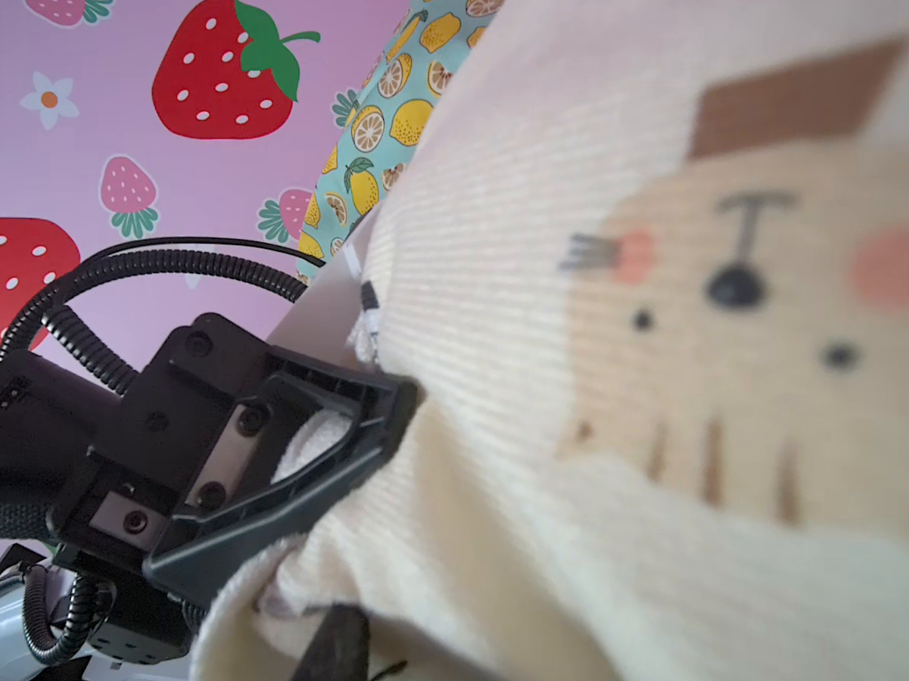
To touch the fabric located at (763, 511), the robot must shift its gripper 3.1 cm to the right, 5.3 cm up and 2.7 cm back.
